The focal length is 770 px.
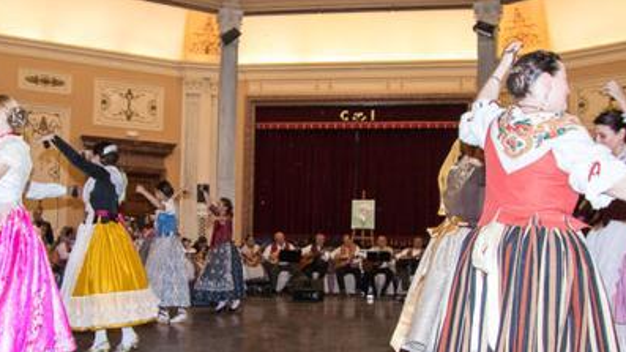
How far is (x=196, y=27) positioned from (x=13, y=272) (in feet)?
39.8

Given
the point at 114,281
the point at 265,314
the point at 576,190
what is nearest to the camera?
the point at 576,190

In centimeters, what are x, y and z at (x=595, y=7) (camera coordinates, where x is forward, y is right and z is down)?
(1383, 493, -296)

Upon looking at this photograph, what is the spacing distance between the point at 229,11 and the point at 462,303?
1068 centimetres

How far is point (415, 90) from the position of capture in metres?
15.1

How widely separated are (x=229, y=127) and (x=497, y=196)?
9.78 meters

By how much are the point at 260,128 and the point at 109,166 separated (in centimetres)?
1024

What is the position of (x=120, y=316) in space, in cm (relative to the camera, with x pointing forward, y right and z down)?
(505, -128, 93)

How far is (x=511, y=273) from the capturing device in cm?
242

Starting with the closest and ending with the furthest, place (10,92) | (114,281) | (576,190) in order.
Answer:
(576,190), (114,281), (10,92)

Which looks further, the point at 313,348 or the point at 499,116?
the point at 313,348

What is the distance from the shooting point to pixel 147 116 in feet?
47.9

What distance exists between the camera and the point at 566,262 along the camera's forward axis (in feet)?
7.82

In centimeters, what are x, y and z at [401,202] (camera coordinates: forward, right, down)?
(1536, 173, 54)

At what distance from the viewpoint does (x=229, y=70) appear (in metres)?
12.4

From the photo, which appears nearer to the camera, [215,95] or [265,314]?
[265,314]

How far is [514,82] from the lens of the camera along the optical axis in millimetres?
2545

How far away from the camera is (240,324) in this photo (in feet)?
24.8

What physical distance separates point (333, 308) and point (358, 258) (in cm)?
326

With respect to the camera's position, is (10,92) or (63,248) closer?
(63,248)

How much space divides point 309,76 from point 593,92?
5.23 m

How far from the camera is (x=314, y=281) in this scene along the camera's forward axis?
12.2 m

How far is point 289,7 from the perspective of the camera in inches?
497
